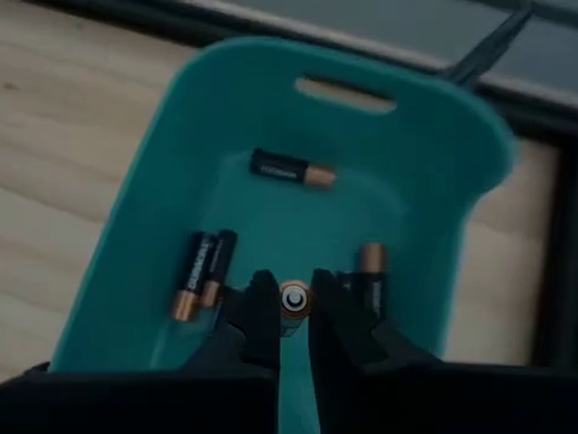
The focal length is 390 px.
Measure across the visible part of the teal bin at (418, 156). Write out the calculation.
Physical span: about 14.6 cm
Edges: (126, 178), (449, 304)
Span in pixels = sqrt((449 - 126)^2 + (304 - 178)^2) = 347 px
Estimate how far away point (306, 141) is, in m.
0.224
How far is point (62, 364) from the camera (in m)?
0.139
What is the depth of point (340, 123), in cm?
20.3
